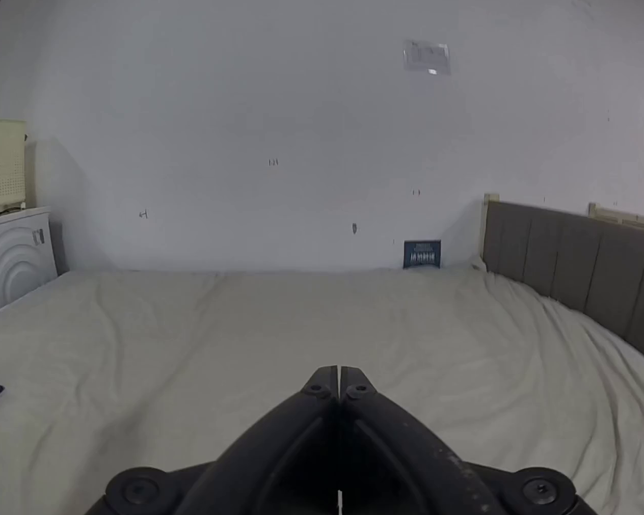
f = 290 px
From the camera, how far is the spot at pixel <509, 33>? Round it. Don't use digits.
Ninety-six centimetres.
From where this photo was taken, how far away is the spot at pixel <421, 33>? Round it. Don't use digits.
One hundred centimetres.
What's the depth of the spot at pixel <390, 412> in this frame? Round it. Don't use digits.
Eight centimetres.
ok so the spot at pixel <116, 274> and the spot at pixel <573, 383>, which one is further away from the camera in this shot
The spot at pixel <116, 274>.
